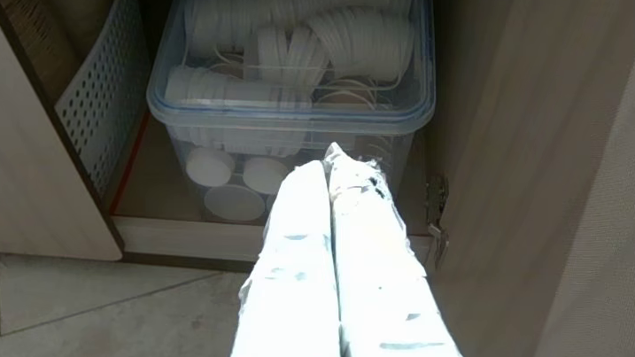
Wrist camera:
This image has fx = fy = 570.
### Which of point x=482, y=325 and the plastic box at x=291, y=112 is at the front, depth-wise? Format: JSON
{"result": "point x=482, y=325"}

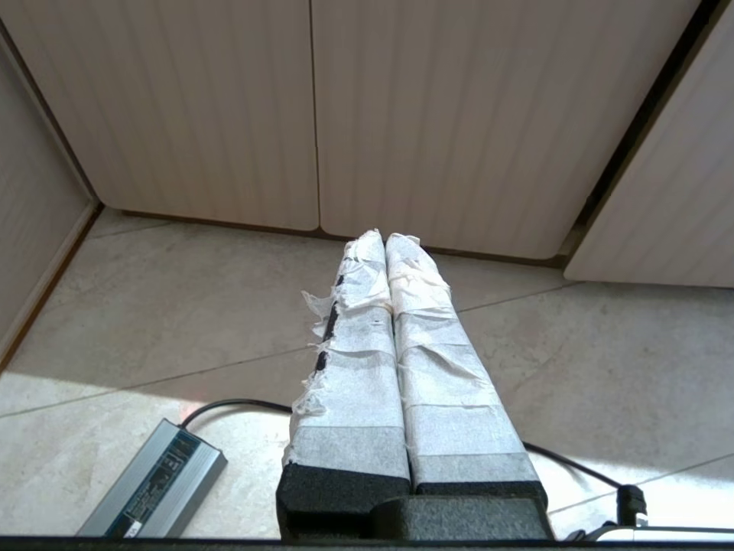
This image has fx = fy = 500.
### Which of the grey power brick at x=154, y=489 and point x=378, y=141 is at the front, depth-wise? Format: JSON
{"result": "grey power brick at x=154, y=489"}

